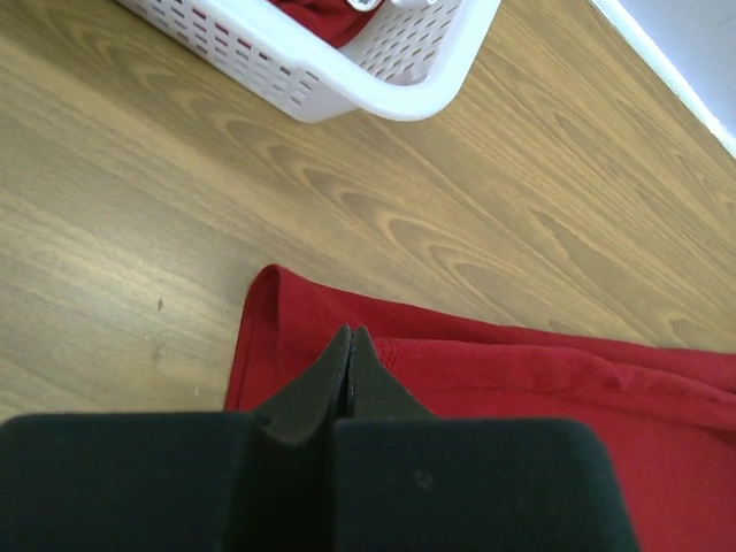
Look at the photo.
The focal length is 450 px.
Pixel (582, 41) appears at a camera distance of 40.7 centimetres.
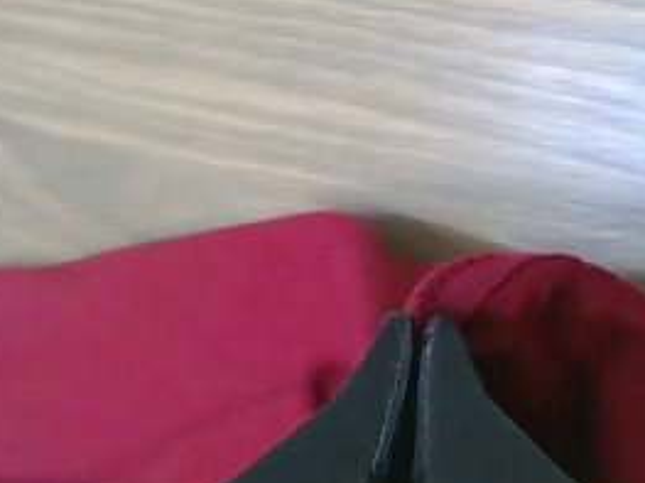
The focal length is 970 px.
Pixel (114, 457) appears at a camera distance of 37.1 centimetres.
